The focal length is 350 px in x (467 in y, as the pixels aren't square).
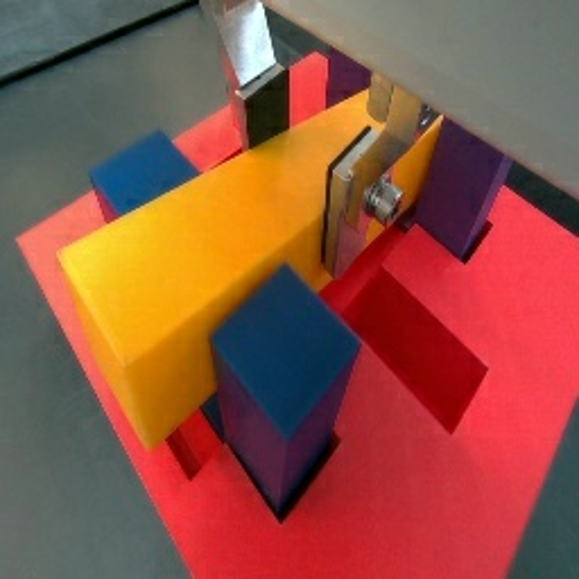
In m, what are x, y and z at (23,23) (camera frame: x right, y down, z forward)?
(-0.248, -0.190, 0.335)

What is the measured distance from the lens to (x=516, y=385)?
154mm

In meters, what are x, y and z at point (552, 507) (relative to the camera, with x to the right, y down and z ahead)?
(0.143, 0.087, 0.186)

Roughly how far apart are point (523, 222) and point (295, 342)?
176mm

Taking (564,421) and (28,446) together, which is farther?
(28,446)

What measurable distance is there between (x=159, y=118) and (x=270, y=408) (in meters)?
0.291

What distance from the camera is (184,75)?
351 millimetres

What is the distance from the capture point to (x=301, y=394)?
0.288 feet

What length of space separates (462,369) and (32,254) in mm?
216

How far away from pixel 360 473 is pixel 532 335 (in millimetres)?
101

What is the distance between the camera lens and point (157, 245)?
101 millimetres

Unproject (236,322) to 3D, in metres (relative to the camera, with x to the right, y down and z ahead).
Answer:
(-0.013, 0.007, 0.097)

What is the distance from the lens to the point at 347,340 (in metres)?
0.095

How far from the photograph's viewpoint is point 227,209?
115mm

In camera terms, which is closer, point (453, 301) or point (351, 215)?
point (351, 215)

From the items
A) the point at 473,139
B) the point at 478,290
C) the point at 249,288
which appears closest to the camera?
the point at 249,288

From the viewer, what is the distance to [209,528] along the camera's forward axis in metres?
0.124

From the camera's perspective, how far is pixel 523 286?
18.0 cm

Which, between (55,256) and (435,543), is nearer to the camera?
(435,543)

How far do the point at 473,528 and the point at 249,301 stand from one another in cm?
10.4

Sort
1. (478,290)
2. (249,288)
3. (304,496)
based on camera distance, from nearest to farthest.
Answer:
(249,288) → (304,496) → (478,290)

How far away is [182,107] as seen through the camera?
32.8cm

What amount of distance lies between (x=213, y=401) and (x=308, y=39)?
32.0 cm
